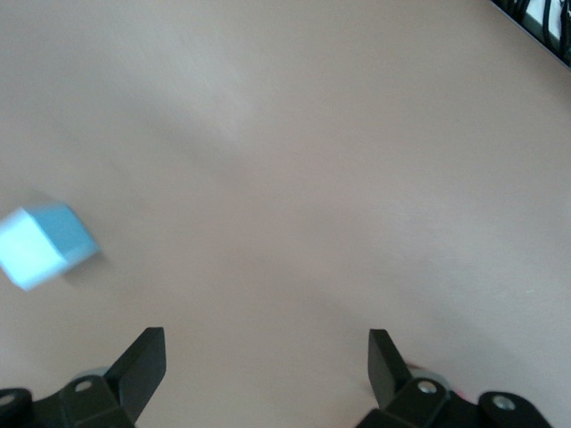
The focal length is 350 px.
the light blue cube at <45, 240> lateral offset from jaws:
24 cm to the left
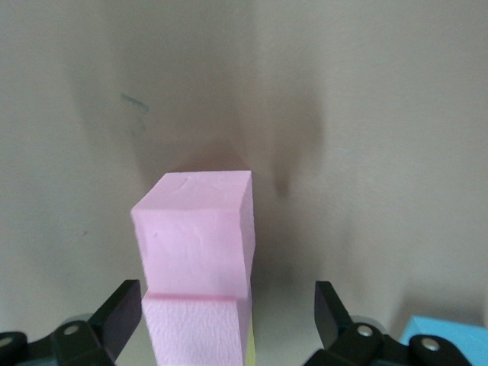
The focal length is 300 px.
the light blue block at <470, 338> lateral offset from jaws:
18 cm to the right
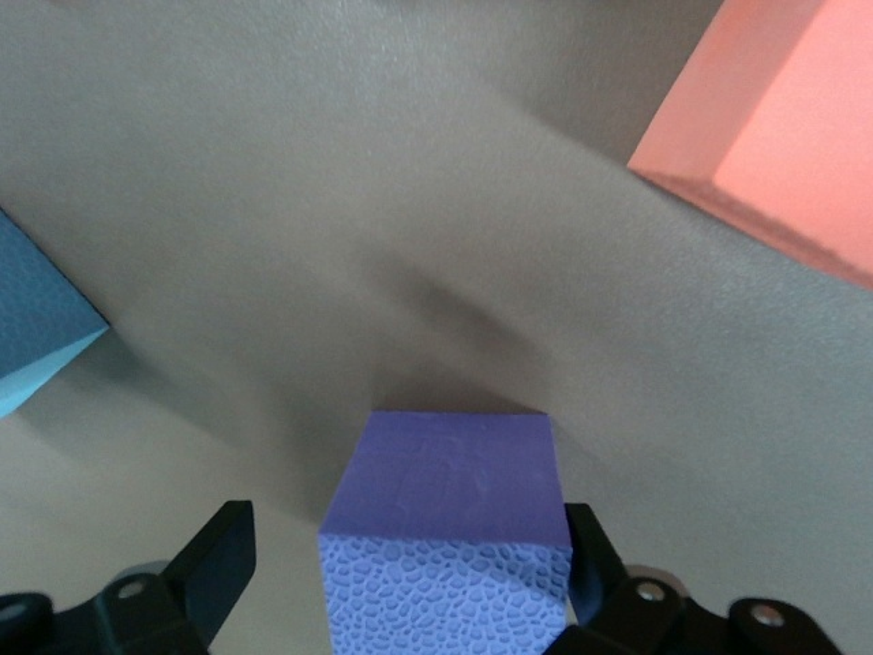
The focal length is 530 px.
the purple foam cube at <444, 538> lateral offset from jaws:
1 cm to the right
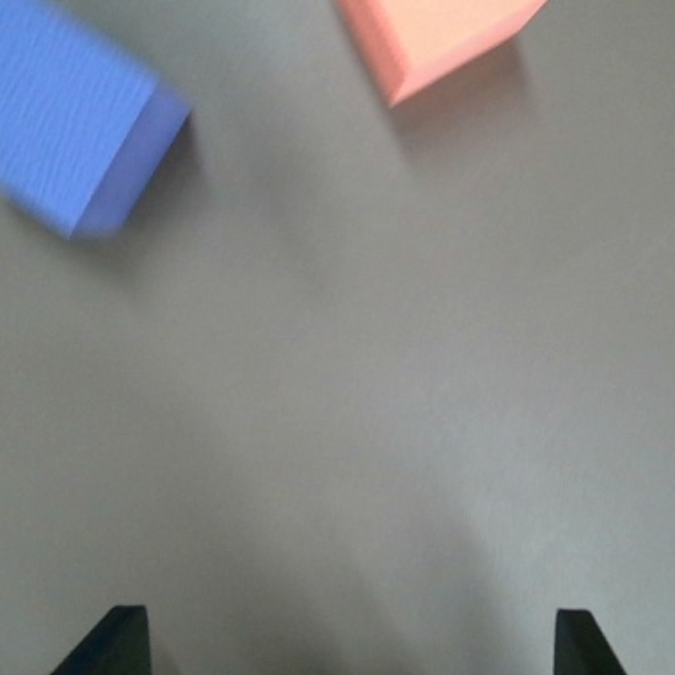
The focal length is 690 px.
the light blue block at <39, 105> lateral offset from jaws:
11 cm to the left
